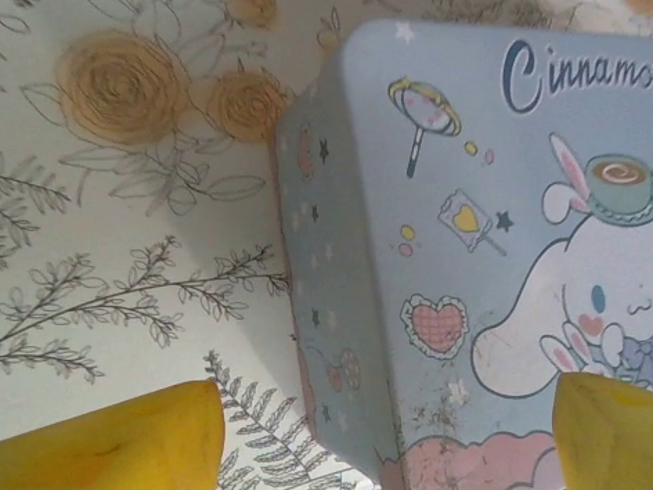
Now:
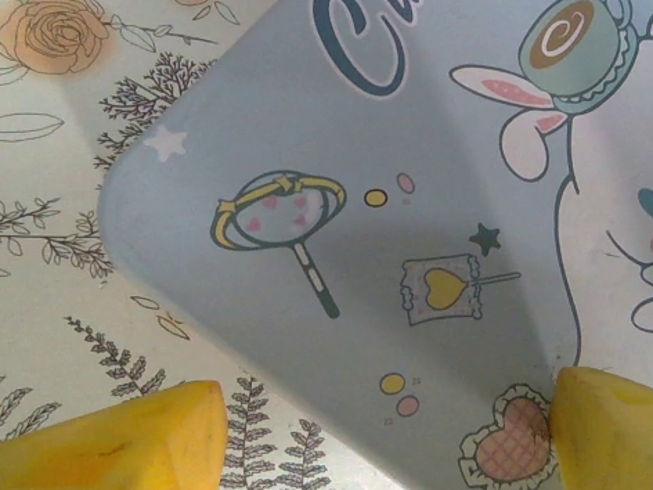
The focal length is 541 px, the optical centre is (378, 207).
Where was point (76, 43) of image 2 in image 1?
[264, 113]
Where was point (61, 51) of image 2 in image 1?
[254, 121]
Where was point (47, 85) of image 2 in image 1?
[249, 151]
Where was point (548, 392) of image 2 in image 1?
moved
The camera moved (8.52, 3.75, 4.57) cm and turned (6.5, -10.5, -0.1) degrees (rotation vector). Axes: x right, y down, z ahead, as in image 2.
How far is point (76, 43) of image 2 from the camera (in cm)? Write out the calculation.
Match in image 1: (264, 113)
Lens distortion: small
Corrected for the turn = (264, 113) rotated by (-6.5, 10.5, 0.1) degrees = (366, 177)
Shift in x = 366 - 76 = 290 px
Pixels from centre = 366 - 378 = -12 px
Depth = (focal length · move right - pixels from centre · move ahead) / shift = (541 · 8.52 - (-12) · 4.57) / 290 = (4609.32 - (-54.84)) / 290 = 4664.16 / 290 = 16.1 cm
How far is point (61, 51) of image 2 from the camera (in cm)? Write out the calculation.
Match in image 1: (254, 121)
Lens distortion: small
Corrected for the turn = (254, 121) rotated by (-6.5, 10.5, 0.1) degrees = (356, 184)
Shift in x = 356 - 61 = 295 px
Pixels from centre = 356 - 378 = -22 px
Depth = (focal length · move right - pixels from centre · move ahead) / shift = (541 · 8.52 - (-22) · 4.57) / 295 = (4609.32 - (-100.54)) / 295 = 4709.86 / 295 = 16.0 cm
